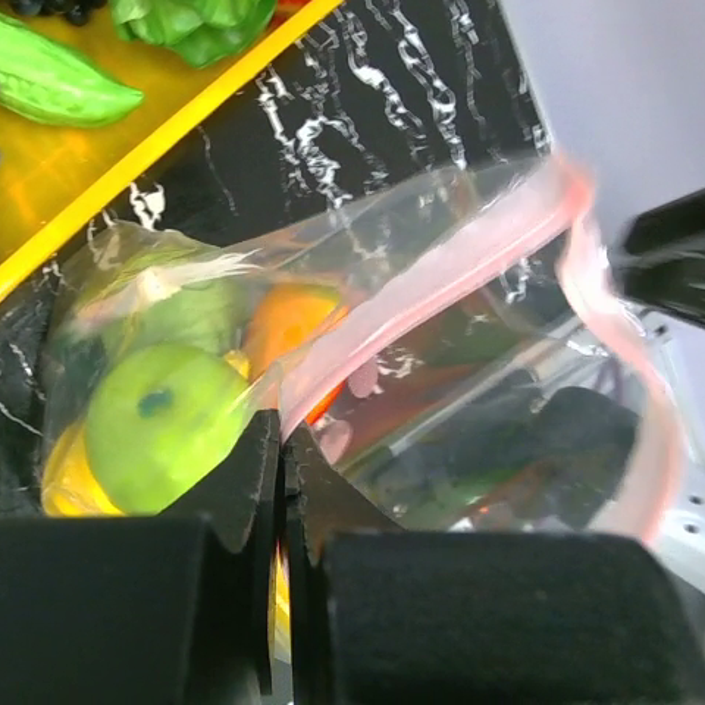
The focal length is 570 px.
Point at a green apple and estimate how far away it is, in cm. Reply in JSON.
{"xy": [166, 414], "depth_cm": 22.1}
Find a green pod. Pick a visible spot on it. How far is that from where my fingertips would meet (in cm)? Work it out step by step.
Where the fingertips would meet: at (284, 432), depth ≈ 14.9 cm
Green pod: at (49, 84), depth ≈ 31.2 cm
Forward = object depth - fingertip depth = 31.2 - 14.9 = 16.3 cm
Right of the fingertips ≈ -13.1 cm
Down from the fingertips ≈ -17.0 cm
Distance = √(forward² + right² + down²) = √(16.3² + (-13.1)² + (-17.0)²) = 26.9 cm
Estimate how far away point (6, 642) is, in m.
0.030
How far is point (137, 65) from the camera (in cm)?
37.9
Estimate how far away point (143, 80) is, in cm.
38.0
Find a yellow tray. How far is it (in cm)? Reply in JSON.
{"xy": [59, 175], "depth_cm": 35.6}
